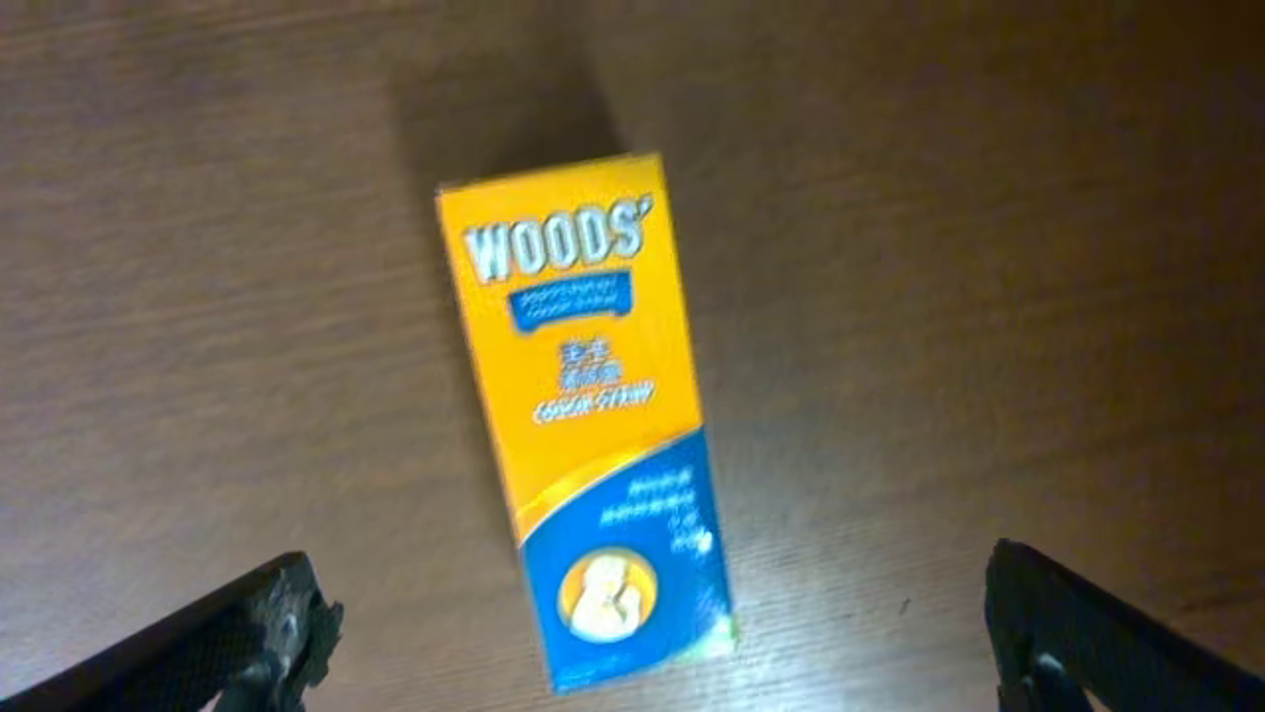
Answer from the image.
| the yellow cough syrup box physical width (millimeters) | 55 |
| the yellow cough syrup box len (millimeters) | 139 |
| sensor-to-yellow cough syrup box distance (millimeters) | 160 |
